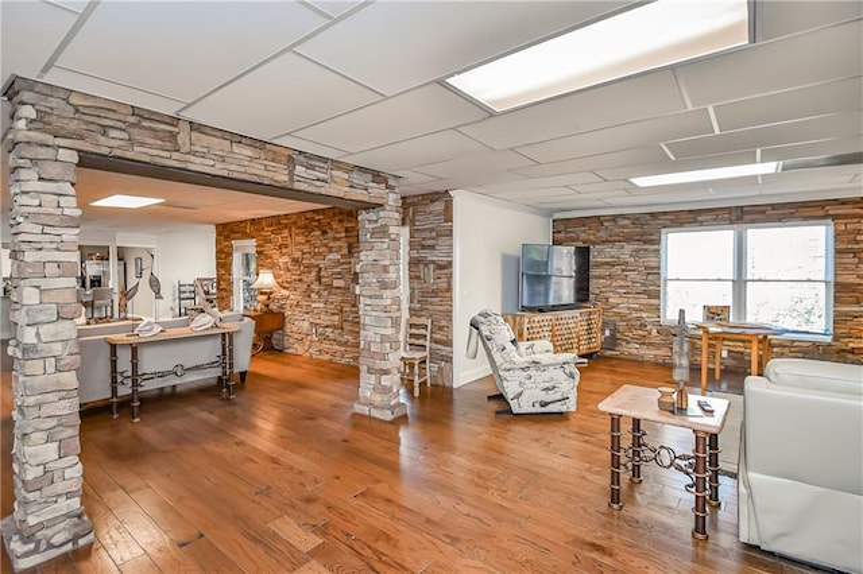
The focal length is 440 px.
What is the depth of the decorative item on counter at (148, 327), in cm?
447.3
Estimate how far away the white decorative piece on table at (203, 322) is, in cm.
497.3
